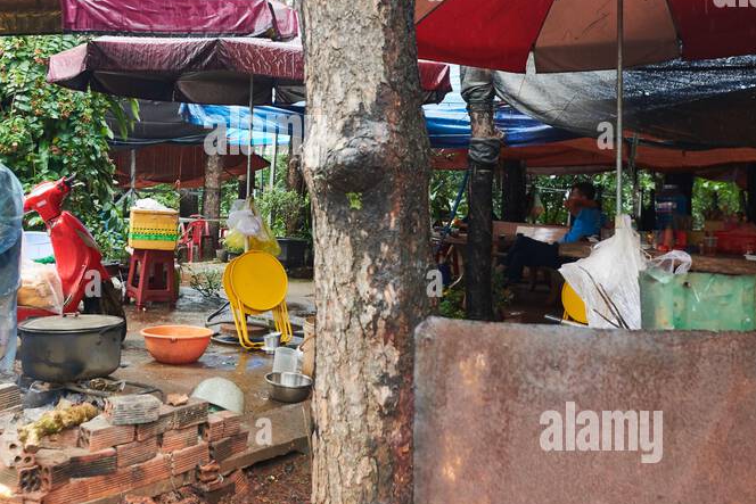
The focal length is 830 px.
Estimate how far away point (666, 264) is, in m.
4.303
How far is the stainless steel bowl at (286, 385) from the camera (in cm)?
583.2
